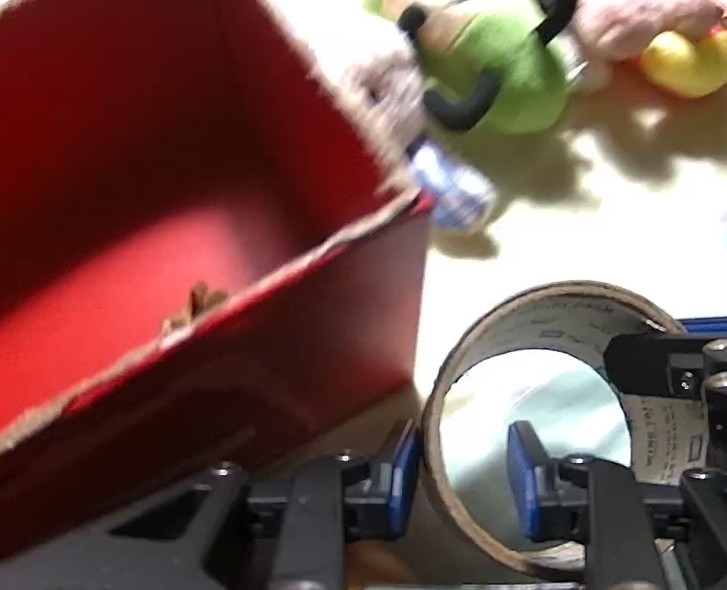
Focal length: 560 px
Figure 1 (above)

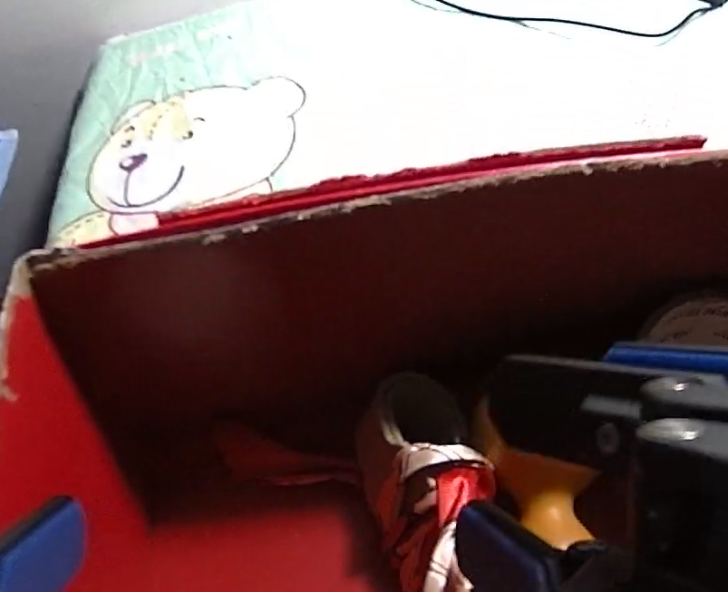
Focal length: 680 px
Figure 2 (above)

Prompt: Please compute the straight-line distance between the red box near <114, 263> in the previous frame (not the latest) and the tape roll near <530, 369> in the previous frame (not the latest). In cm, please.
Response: 21.1

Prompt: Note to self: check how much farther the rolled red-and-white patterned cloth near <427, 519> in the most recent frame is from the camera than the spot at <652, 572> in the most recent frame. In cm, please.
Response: 14.5

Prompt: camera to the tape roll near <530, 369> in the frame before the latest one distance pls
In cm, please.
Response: 25.3

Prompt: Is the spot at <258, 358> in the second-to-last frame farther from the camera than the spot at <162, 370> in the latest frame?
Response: no

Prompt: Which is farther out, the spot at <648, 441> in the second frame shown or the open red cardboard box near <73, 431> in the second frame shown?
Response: open red cardboard box near <73, 431> in the second frame shown

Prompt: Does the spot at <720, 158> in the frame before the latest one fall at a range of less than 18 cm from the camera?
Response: no

